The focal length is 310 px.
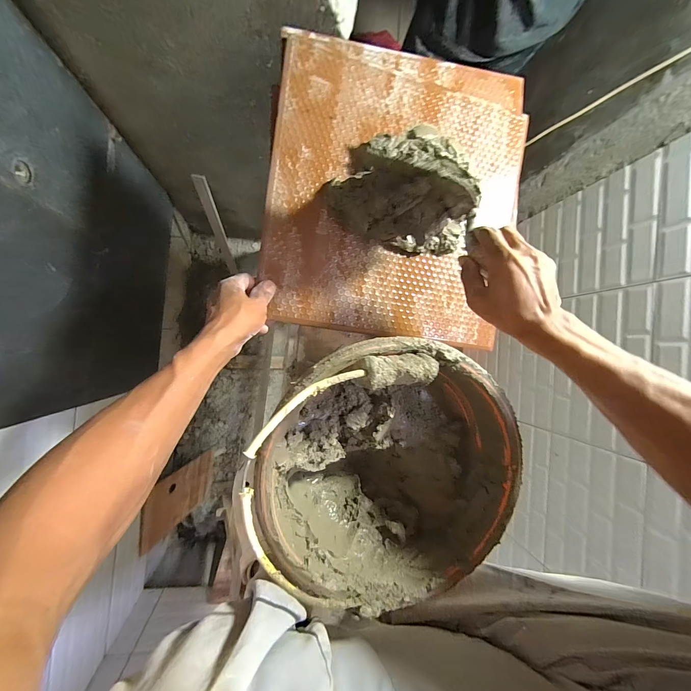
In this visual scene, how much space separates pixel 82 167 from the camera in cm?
63.8

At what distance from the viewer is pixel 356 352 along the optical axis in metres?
0.286

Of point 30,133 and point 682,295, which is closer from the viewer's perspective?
point 30,133

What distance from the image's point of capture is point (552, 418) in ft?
3.080

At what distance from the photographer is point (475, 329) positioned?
508mm

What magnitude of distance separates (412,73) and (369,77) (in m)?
0.073

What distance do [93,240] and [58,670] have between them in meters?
0.995

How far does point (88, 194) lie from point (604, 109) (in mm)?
1334

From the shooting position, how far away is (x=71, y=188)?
2.003ft

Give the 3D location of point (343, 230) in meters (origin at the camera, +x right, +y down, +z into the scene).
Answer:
(-0.003, -0.172, 0.456)

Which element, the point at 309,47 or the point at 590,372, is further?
the point at 309,47

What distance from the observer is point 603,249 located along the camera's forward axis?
32.15 inches

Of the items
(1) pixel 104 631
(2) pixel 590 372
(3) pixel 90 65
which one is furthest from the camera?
(1) pixel 104 631

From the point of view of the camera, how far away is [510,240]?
33.2 cm

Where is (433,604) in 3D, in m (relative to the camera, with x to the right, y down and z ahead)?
(0.115, 0.336, 0.397)

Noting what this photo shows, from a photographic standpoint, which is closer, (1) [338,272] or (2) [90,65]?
(1) [338,272]

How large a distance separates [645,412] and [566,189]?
0.989 m

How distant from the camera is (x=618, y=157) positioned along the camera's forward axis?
800 millimetres

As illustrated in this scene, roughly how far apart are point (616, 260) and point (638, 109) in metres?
0.372

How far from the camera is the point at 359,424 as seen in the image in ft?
1.141

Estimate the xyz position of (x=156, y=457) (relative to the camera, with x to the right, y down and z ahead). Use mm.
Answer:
(-154, 91, 249)

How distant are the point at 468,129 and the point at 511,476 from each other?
1.682ft

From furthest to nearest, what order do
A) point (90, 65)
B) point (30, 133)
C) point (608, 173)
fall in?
1. point (608, 173)
2. point (90, 65)
3. point (30, 133)
